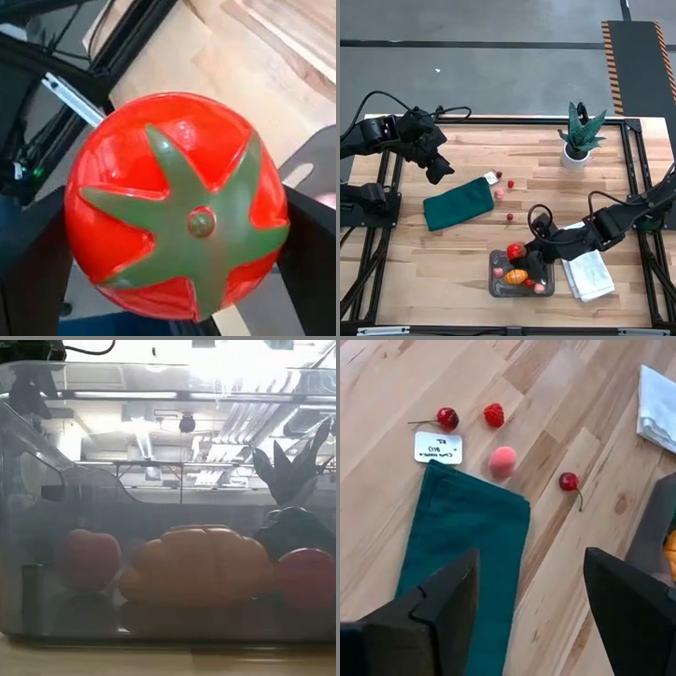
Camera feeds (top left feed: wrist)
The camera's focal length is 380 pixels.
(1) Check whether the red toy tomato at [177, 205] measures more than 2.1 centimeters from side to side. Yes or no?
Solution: Yes
